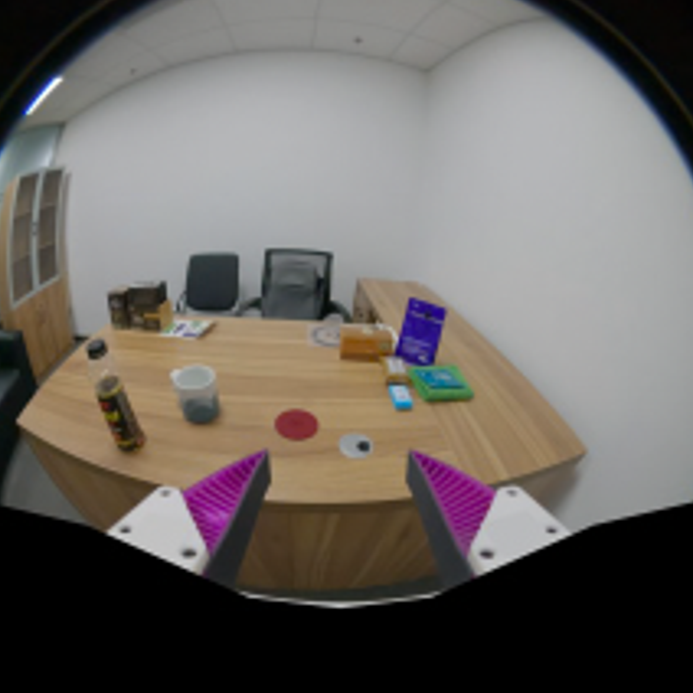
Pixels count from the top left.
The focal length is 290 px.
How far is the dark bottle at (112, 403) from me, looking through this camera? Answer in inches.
14.3 inches or so.
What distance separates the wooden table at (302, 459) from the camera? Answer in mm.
About 500 millimeters.
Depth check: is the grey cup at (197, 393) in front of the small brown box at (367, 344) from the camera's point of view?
yes
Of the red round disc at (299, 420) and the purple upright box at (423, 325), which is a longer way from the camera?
Probably the purple upright box.
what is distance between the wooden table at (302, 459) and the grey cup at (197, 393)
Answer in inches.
Just about 9.4 inches.
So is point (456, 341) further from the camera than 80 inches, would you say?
no
